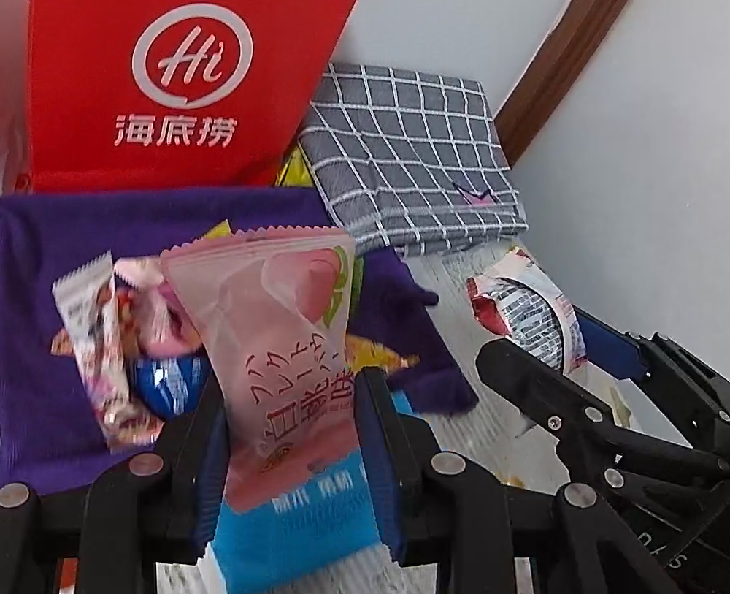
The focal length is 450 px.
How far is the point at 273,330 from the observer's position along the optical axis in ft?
0.340

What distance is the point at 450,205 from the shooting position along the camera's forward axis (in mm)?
480

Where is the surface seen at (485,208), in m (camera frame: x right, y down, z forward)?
(0.149, -0.105, 0.530)

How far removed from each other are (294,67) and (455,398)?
0.976 feet

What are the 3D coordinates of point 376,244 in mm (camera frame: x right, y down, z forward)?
(10, -45, 390)

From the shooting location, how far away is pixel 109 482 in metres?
0.065

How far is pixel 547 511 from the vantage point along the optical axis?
0.074 metres

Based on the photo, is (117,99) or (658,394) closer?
(658,394)

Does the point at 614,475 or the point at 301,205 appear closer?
the point at 614,475

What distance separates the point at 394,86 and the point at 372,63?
0.039 metres

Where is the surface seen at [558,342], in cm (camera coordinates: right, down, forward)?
(7.8, 1.9, 16.8)

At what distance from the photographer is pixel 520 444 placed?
0.395 metres

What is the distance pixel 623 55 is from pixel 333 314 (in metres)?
0.698

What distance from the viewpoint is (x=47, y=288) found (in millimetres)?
261

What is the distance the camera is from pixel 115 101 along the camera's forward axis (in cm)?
24.7

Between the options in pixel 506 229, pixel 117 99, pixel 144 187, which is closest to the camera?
pixel 117 99

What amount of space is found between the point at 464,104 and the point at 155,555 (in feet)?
2.044

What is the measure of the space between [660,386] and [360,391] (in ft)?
0.492

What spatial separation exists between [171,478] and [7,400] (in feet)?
0.647

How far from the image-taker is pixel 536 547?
7.1cm

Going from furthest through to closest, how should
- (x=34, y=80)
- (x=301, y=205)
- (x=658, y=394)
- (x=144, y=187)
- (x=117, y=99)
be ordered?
(x=301, y=205) → (x=144, y=187) → (x=117, y=99) → (x=34, y=80) → (x=658, y=394)

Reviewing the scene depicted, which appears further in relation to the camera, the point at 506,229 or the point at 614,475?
the point at 506,229

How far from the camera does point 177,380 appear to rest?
232 millimetres
